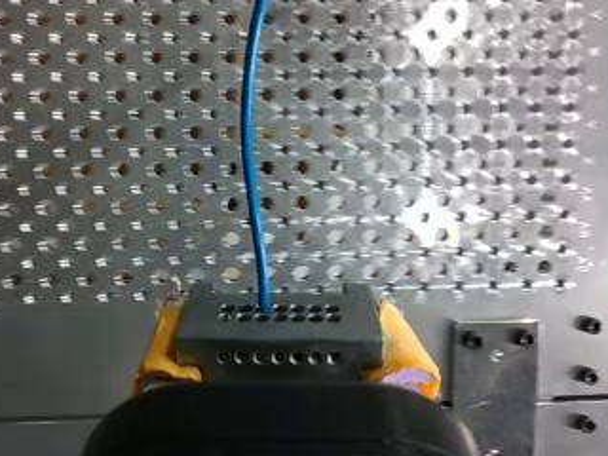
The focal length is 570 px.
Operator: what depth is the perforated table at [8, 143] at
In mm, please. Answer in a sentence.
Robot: In this image, the depth of the perforated table at [8, 143] is roughly 301 mm.
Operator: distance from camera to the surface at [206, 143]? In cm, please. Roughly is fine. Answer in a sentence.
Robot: The surface at [206, 143] sits 31 cm from the camera.
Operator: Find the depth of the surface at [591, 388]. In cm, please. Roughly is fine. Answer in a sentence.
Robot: The estimated depth of the surface at [591, 388] from the camera is 35 cm.
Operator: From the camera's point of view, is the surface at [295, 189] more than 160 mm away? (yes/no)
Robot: Yes.
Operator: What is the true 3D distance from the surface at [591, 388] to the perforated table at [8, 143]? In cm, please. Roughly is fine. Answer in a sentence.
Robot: The surface at [591, 388] and the perforated table at [8, 143] sit about 36 cm from each other.
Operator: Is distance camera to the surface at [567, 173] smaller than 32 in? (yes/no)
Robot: Yes.
